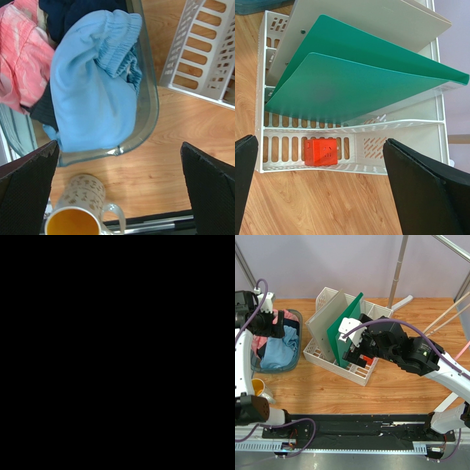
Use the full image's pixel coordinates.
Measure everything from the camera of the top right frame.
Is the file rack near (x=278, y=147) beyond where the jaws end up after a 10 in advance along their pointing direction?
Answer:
no
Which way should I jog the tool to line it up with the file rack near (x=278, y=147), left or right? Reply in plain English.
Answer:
The lateral correction needed for the file rack near (x=278, y=147) is to the left.
